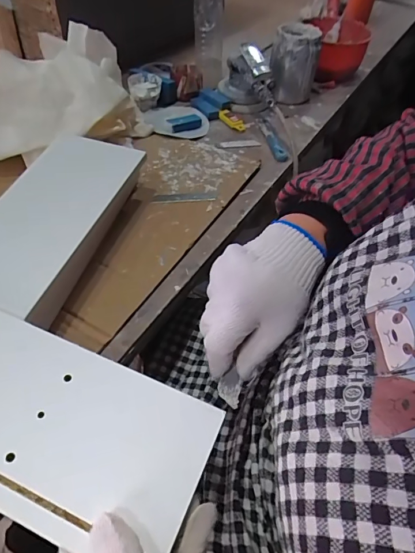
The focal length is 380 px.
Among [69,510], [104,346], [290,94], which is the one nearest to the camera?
[69,510]

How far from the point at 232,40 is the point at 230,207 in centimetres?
80.7

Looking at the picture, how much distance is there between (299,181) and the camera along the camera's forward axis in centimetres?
34.6

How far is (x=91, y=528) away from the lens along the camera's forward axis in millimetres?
236

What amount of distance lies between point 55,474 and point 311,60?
804 mm

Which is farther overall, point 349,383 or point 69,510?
point 69,510

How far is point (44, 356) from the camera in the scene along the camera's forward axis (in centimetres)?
31.1

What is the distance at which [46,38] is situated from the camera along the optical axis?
25.76 inches

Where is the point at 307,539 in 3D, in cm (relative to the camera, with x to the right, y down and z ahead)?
(4.8, 12.7, 18.6)

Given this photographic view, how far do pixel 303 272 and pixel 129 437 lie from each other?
183 mm

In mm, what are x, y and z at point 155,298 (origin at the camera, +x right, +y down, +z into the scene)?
(-61, 26, 455)

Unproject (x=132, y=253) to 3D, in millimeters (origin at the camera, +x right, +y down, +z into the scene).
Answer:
(-97, -30, 497)

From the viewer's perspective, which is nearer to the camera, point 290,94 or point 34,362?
point 34,362

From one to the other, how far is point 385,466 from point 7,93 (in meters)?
0.652

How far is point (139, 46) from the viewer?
1.249 m

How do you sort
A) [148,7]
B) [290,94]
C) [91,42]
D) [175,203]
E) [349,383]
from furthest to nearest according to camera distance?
[148,7]
[290,94]
[91,42]
[175,203]
[349,383]

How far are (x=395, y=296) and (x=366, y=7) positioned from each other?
1.293 metres

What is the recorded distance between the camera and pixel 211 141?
2.277 ft

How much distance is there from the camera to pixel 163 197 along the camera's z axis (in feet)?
1.846

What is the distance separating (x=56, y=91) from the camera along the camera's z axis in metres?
0.573

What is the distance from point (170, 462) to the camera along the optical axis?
10.66 inches

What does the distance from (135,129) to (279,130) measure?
275mm

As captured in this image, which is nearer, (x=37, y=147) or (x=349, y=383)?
(x=349, y=383)
